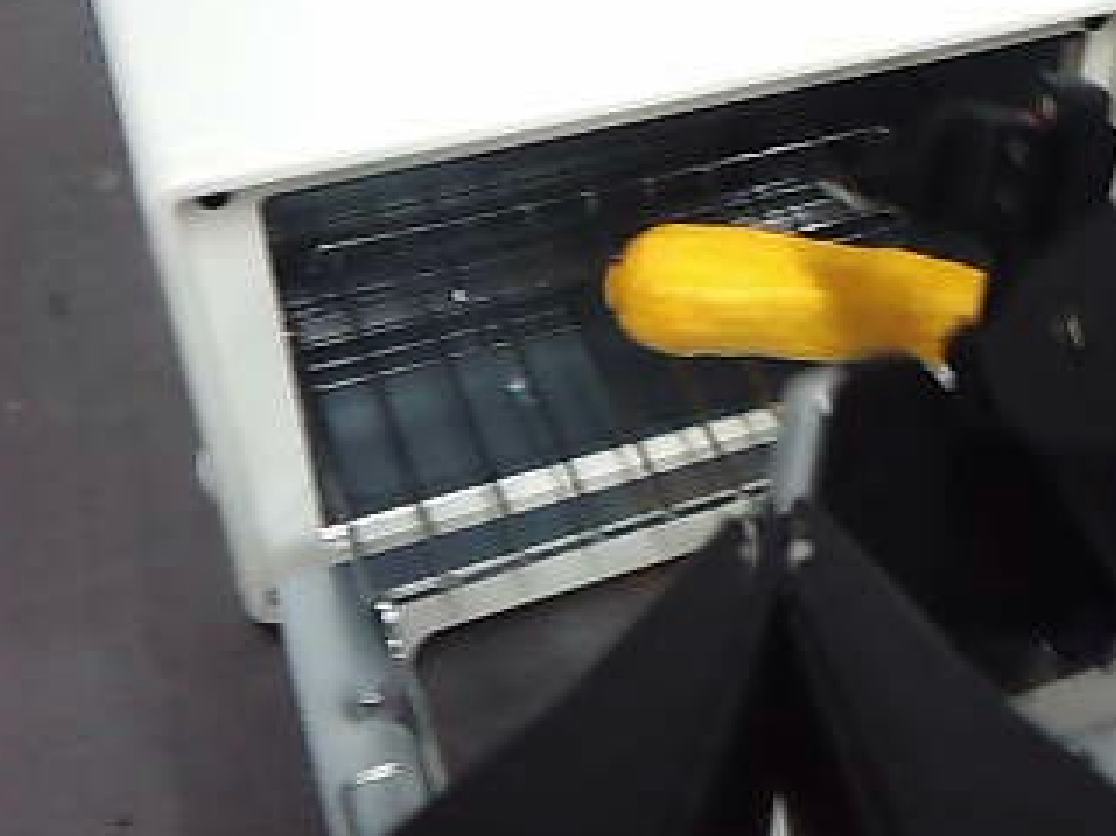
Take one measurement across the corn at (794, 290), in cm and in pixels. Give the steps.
Real size ≈ 3.9 cm
Opposite edges: (791, 362), (798, 236)
Size in pixels = sqrt((798 - 791)^2 + (362 - 236)^2) = 126 px
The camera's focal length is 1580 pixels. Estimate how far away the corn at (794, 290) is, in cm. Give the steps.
Distance = focal length * real size / size in pixels = 1580 * 3.9 / 126 = 48.9 cm
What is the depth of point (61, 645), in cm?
52.1
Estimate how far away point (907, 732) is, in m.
0.09
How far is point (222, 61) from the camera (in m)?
0.43
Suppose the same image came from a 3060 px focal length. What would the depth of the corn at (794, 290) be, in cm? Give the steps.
Distance = focal length * real size / size in pixels = 3060 * 3.9 / 126 = 94.7 cm
